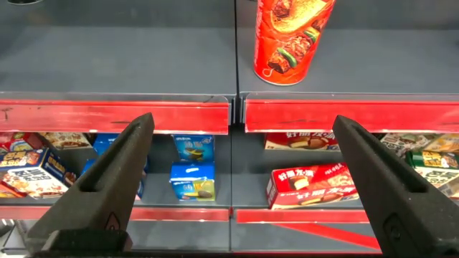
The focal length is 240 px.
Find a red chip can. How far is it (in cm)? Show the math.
Location: (291, 36)
Edges: (255, 40), (318, 43)
Size in pixels = sqrt((318 - 255)^2 + (43 - 40)^2) = 63 px
Physical size: about 6.2 cm
Depth = focal length * physical size / size in pixels = 240 * 6.2 / 63 = 23.6 cm
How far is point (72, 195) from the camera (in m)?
0.072
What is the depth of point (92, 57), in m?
0.301
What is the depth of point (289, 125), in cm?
27.6
